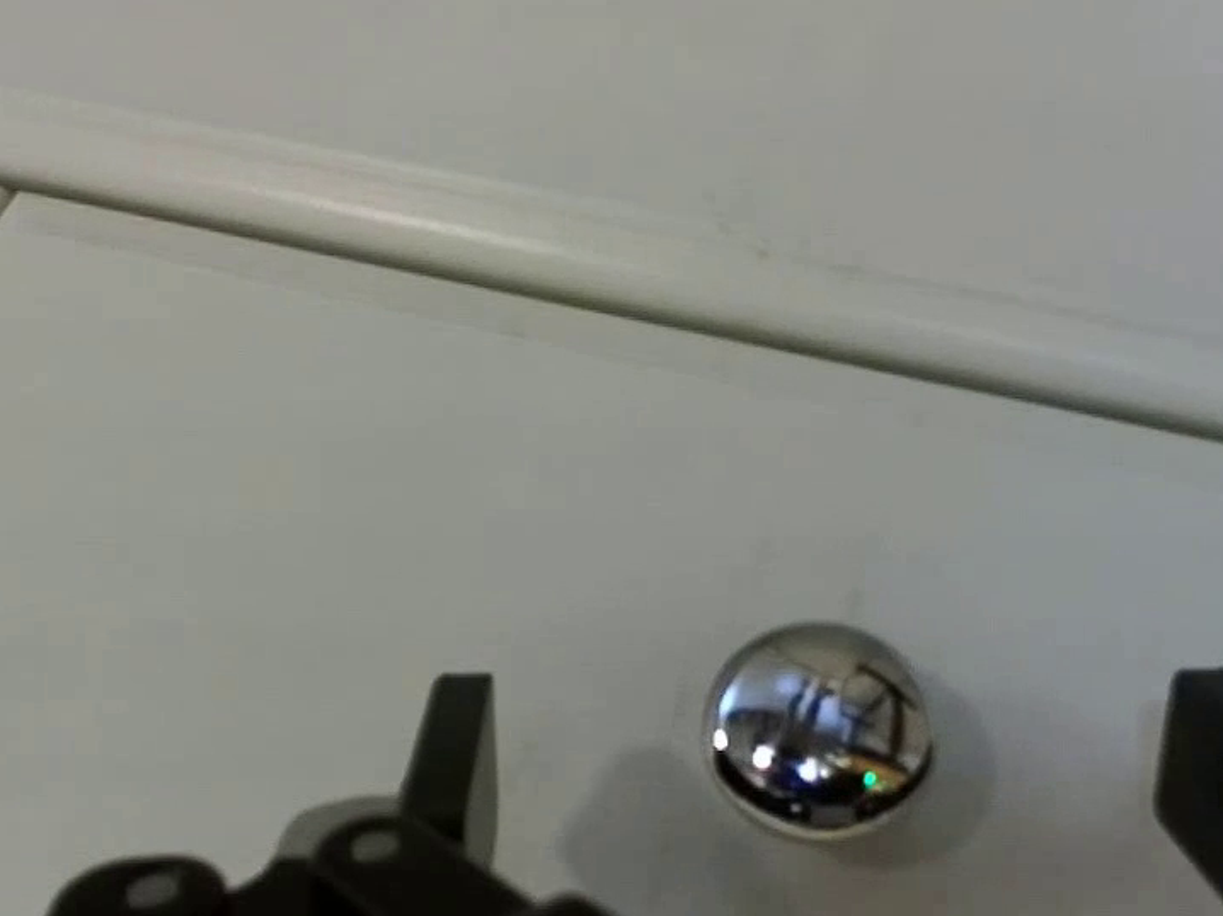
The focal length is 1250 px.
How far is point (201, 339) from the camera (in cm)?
22.8
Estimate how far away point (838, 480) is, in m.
0.201
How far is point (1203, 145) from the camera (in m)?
0.221
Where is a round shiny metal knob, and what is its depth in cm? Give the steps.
Location: (816, 705)
Endpoints: (706, 731), (930, 731)
Size in the image = 930 - 706 = 224 px
Actual size ≈ 3.0 cm
Distance = focal length × actual size / size in the image = 1250 × 3.0 / 224 = 16.7 cm
